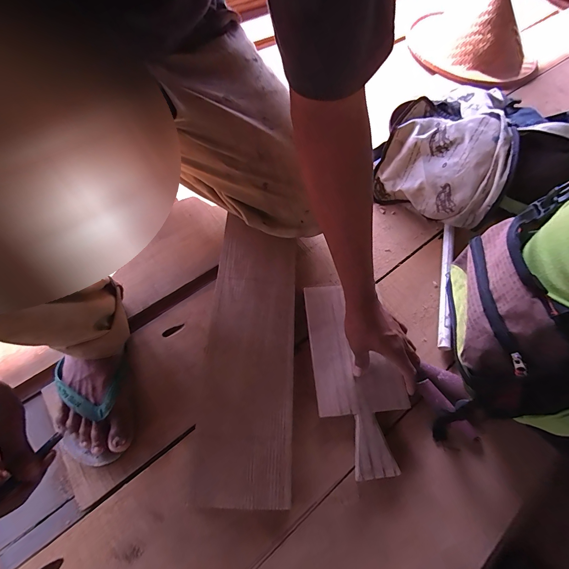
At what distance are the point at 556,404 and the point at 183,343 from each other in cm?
52.2

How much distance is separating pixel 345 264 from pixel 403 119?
36.3cm

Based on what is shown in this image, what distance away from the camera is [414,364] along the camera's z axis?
1.449 ft

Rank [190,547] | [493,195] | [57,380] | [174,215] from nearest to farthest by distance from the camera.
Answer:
[190,547]
[57,380]
[493,195]
[174,215]

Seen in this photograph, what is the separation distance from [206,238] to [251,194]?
0.559 ft

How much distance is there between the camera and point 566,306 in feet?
1.004

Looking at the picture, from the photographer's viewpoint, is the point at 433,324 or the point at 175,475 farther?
the point at 433,324

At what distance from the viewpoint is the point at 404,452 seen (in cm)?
45.0

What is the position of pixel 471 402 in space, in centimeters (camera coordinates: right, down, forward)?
(25.2, 16.0, 39.8)

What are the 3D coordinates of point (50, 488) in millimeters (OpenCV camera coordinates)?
(-326, 285, 410)

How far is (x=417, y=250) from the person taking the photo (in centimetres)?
61.0

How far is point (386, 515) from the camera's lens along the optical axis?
16.13 inches

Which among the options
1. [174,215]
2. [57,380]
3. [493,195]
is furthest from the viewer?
[174,215]

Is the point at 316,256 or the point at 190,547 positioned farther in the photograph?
the point at 316,256

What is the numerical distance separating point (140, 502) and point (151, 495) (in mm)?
16

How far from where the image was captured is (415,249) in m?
0.610

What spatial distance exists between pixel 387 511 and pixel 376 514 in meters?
0.016

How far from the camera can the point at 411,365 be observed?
43.1 centimetres

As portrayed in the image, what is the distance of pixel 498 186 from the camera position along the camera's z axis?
1.569 feet

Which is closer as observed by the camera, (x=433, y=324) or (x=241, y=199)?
(x=241, y=199)

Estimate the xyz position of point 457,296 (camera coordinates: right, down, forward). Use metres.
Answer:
(0.268, 0.018, 0.456)

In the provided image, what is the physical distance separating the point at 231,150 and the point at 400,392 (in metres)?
0.440

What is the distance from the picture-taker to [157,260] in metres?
0.554
